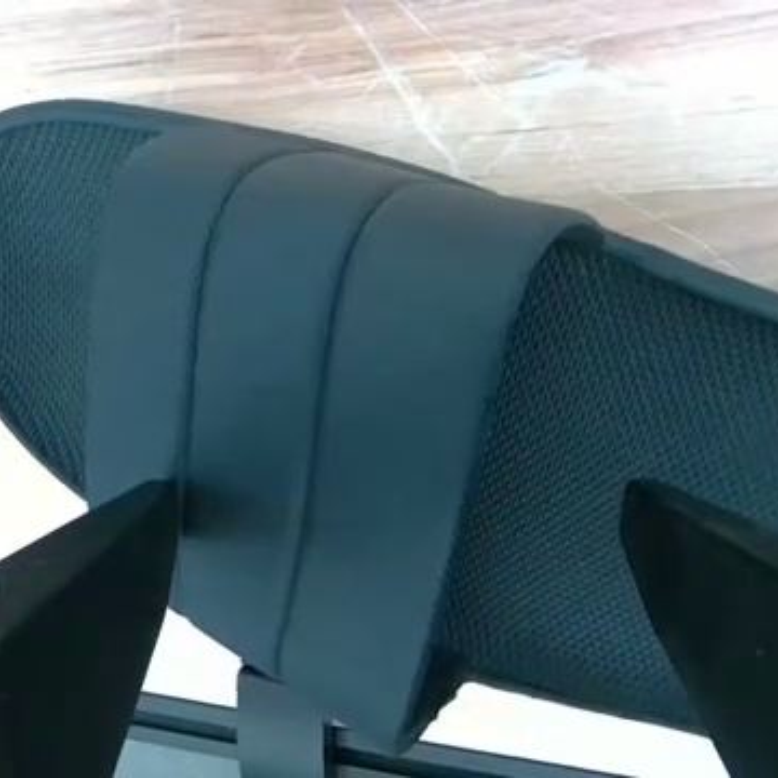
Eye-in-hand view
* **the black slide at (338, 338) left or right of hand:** Left.
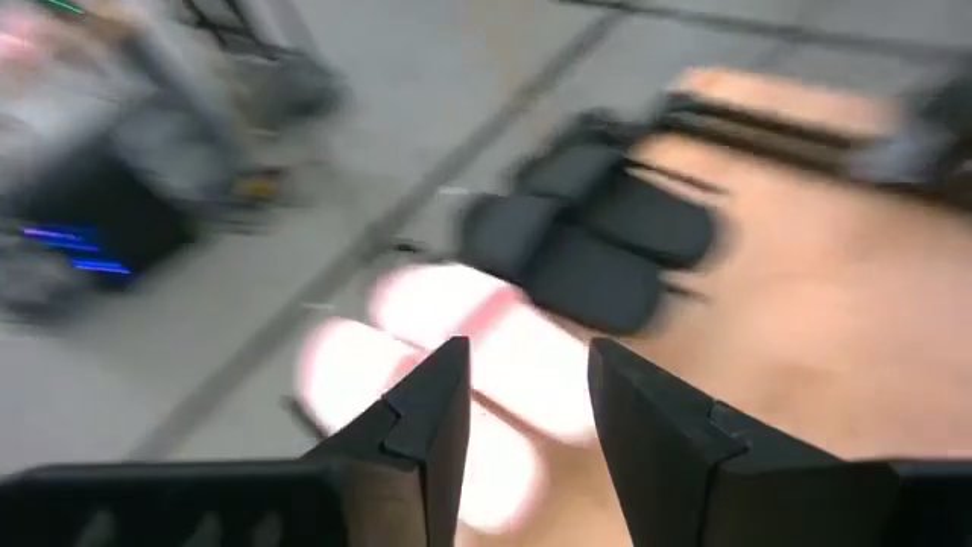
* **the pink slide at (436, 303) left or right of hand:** Left.
